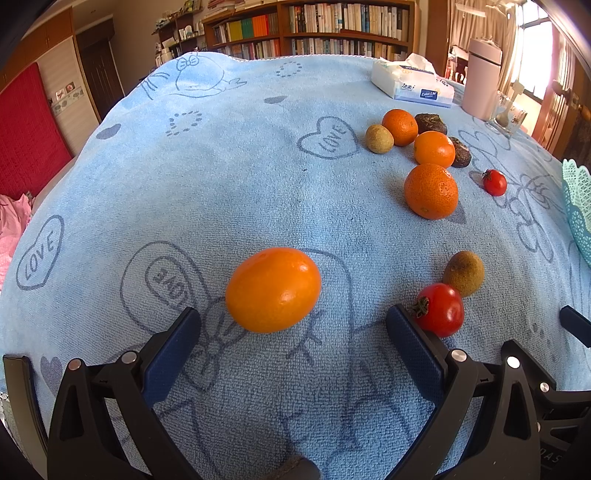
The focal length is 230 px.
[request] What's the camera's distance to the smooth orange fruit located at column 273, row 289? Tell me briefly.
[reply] Depth: 3.5 in.
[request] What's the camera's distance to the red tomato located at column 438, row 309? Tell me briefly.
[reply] Depth: 3.4 in.
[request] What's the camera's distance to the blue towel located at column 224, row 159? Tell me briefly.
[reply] Depth: 7.5 in.
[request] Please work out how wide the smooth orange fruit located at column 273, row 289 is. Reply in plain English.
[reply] The smooth orange fruit located at column 273, row 289: about 1.7 in.
